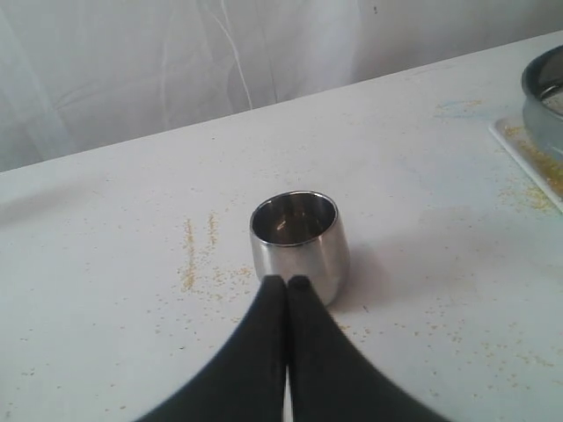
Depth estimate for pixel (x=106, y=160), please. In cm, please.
About 66.0 cm

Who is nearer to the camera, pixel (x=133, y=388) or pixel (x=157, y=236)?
Pixel (x=133, y=388)

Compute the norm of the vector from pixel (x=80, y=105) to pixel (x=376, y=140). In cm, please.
About 51.3 cm

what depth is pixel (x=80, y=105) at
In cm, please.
About 74.9 cm

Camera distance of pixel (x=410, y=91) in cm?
About 66.4 cm

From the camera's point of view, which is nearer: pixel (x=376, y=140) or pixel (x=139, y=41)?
Pixel (x=376, y=140)

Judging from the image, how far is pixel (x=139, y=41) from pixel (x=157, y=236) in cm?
About 40.1 cm

